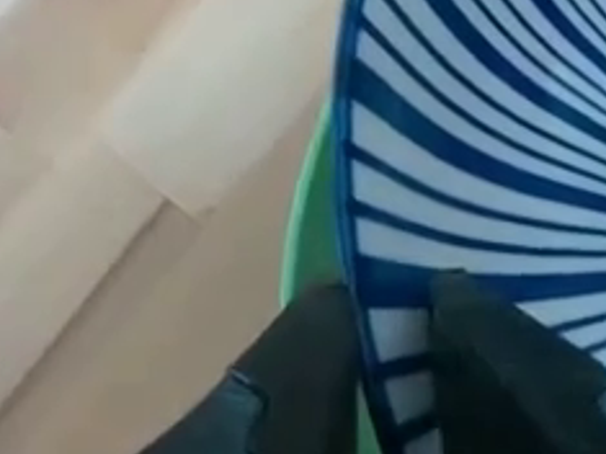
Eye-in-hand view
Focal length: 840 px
**Question:** Distance of the spot at (241, 434) from the lens? Measure in millimeters. No need to be exact. Return JSON.
**Answer:** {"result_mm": 65}

**Question:** Give the 3D distance separating the spot at (514, 390) and the spot at (517, 346). Measure in millimeters. No need to be exact. Return JSON.
**Answer:** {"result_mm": 9}

**Question:** Looking at this photo, what's the depth of the spot at (419, 99)? Measure in millimeters. No need to be exact. Return JSON.
**Answer:** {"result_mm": 119}

**Question:** What's the camera's distance to the spot at (517, 346)? Measure in millimeters. No need to be exact. Return JSON.
**Answer:** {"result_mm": 82}

**Question:** the spot at (468, 243) or the spot at (514, 390) nearer to camera
Return JSON.
**Answer:** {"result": "spot at (514, 390)"}

**Question:** How far does the camera sit from the spot at (99, 168)? Measure in millimeters. No need to be exact. Return JSON.
**Answer:** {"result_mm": 207}

**Question:** Please report the distance between the lens and the spot at (132, 266). Measure in millimeters. No need to be exact. Return JSON.
**Answer:** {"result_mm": 203}

